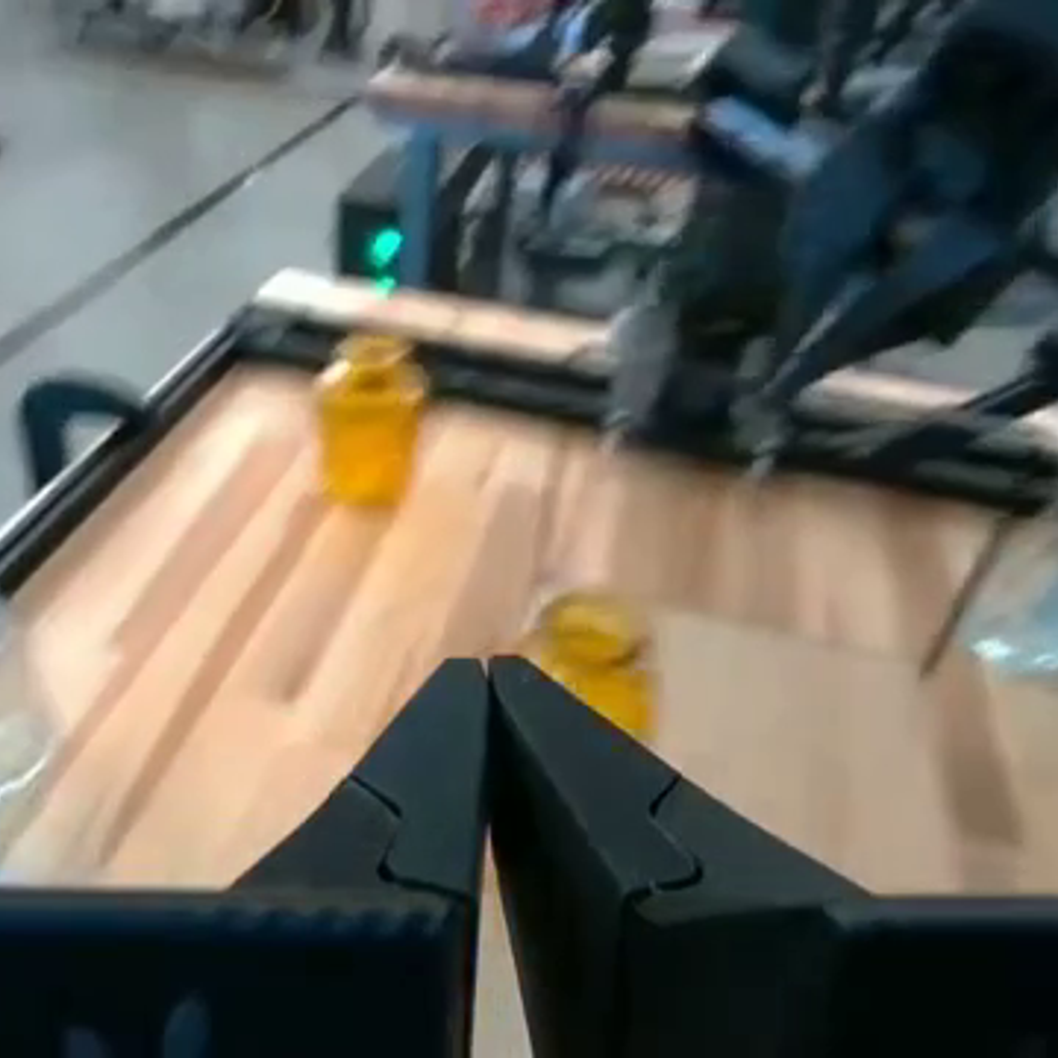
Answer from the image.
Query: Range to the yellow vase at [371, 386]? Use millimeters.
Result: 609 mm
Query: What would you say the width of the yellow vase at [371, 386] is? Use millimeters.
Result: 65 mm
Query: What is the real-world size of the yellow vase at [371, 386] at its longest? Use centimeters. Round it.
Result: 11 cm
